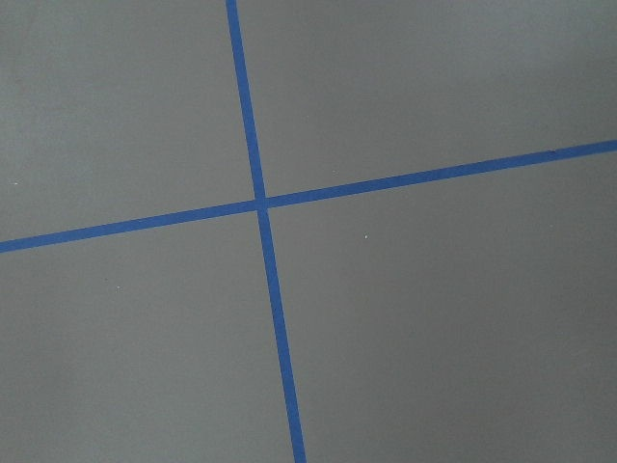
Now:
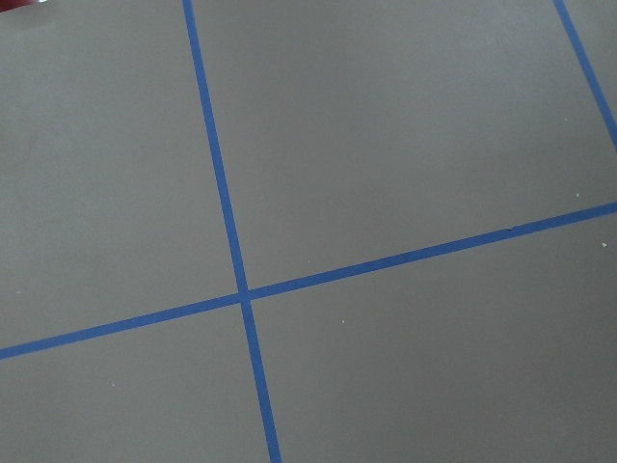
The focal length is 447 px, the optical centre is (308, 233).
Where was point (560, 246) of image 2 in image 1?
[604, 173]
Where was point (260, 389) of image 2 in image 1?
[274, 300]
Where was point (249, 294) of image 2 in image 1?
[266, 202]
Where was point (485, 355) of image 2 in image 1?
[513, 281]
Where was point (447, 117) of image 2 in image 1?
[497, 23]
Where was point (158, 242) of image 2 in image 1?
[170, 139]
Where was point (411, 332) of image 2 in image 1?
[437, 252]
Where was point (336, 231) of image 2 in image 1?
[365, 141]
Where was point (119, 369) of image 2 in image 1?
[123, 271]
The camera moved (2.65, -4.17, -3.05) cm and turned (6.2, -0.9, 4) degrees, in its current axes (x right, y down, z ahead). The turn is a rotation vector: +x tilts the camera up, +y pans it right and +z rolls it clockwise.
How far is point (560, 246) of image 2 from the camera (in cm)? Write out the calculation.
Same point in image 1: (604, 173)
Lens distortion: small
Without the rotation = (604, 173) rotated by (-6.2, 0.9, -4) degrees = (608, 201)
Disparity in x = 608 - 560 = 48 px
Pixels from centre = 608 - 308 = 300 px
Depth = (focal length * move right - pixels from centre * move ahead) / disparity = (447 * 2.65 - 300 * (-3.05)) / 48 = (1184.55 - (-915)) / 48 = 2099.55 / 48 = 43.7 cm
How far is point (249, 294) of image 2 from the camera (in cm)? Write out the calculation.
Same point in image 1: (266, 202)
Lens distortion: small
Without the rotation = (266, 202) rotated by (-6.2, 0.9, -4) degrees = (273, 253)
Disparity in y = 253 - 294 = -41 px
Pixels from centre = 253 - 233 = 20 px
Depth = (focal length * move down - pixels from centre * move ahead) / disparity = (447 * (-4.17) - 20 * (-3.05)) / (-41) = (-1863.99 - (-61)) / (-41) = -1802.99 / (-41) = 44.0 cm
